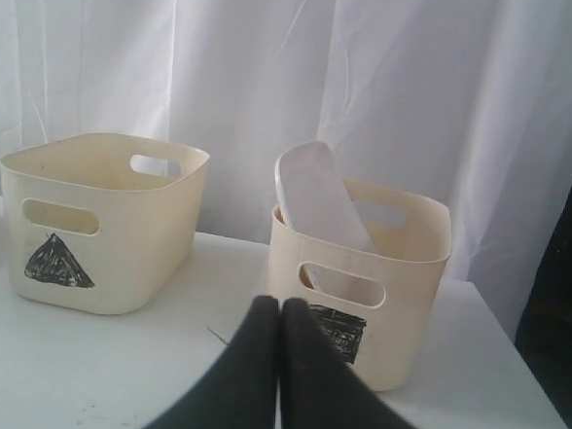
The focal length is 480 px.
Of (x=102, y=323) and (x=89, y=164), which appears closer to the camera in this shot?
(x=102, y=323)

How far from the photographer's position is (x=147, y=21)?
74.7cm

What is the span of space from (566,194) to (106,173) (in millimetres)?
703

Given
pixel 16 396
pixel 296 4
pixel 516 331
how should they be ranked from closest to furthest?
pixel 16 396
pixel 296 4
pixel 516 331

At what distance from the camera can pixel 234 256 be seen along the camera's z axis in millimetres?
726

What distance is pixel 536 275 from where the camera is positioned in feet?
2.72

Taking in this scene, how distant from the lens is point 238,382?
7.8 centimetres

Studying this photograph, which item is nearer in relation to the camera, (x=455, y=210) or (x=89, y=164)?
(x=89, y=164)

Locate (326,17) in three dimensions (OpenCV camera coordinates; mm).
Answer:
(60, -291, 706)

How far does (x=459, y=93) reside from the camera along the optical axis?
28.82 inches

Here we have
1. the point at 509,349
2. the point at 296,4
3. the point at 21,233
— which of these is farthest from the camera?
the point at 296,4

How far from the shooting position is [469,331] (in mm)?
619

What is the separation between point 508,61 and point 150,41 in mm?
542

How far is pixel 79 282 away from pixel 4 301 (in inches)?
3.99

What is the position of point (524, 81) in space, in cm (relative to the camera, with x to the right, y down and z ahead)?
(34.2, -19.1, 69.2)

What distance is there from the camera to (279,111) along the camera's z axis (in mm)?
759

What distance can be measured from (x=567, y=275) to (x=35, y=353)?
41.57 inches

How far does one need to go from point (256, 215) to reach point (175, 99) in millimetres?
236

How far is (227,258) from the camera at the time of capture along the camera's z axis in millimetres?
715

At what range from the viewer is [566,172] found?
2.443 feet

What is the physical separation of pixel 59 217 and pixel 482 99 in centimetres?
60.6

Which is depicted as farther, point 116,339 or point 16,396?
point 116,339

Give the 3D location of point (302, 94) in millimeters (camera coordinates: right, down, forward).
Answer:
(25, -188, 746)
